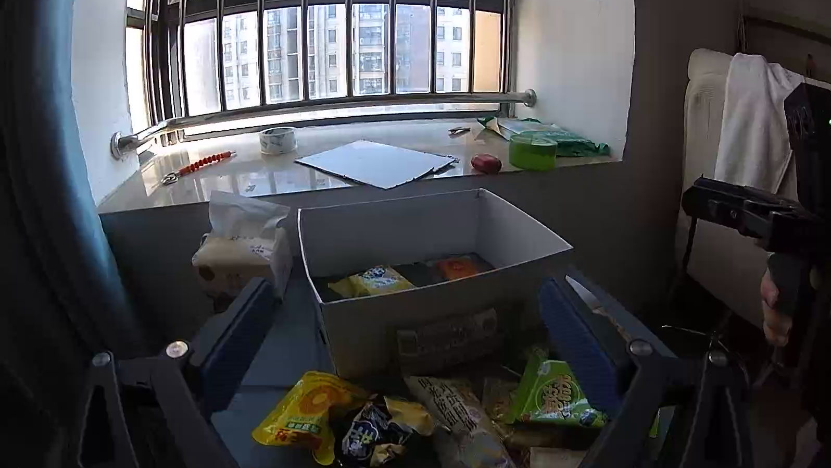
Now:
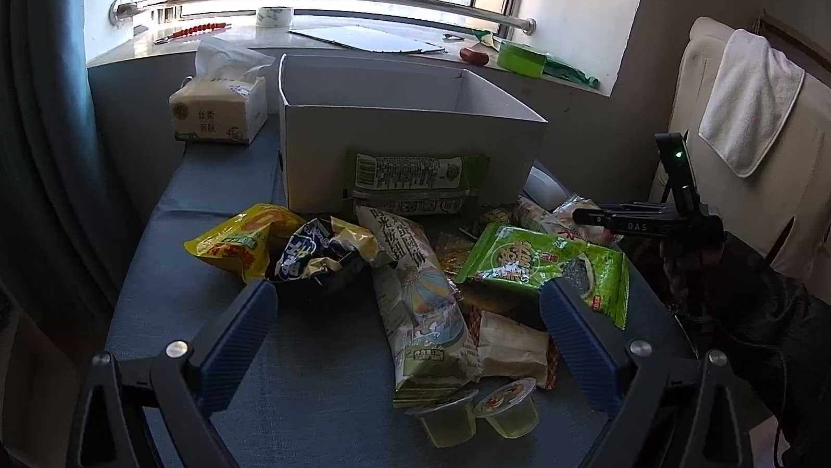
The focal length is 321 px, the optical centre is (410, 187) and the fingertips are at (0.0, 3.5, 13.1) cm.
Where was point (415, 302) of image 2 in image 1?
[473, 462]
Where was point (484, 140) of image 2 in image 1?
[515, 285]
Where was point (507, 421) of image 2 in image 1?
out of view
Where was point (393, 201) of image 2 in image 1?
[437, 359]
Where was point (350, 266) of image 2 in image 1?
[411, 442]
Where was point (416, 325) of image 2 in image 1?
out of view
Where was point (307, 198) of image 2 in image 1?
[355, 367]
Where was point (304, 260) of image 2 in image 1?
[370, 446]
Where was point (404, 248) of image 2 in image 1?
[456, 416]
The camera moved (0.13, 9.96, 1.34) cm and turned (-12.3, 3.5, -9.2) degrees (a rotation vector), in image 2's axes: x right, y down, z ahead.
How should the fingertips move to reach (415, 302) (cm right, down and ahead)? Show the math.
Match in image 1: (473, 462)
Lens distortion: too large to triangulate
Depth by eye ≈ 21.1 cm
Right of the camera ≈ 0.3 cm
Down from the camera ≈ 7.8 cm
From the fingertips = (right, down, depth) − fingertips = (0.3, 7.8, 21.1) − (0.0, 3.5, 13.1) = (0.3, 4.3, 8.0) cm
Would the fingertips close on that exact spot? no
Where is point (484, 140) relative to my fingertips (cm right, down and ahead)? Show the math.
Match in image 1: (515, 285)
Lens distortion: too large to triangulate
Depth by eye ≈ 33.1 cm
Right of the camera ≈ 7.8 cm
Down from the camera ≈ -5.0 cm
From the fingertips = (right, down, depth) − fingertips = (7.8, -5.0, 33.1) − (0.0, 3.5, 13.1) = (7.8, -8.5, 20.0) cm
Would the fingertips close on that exact spot? no
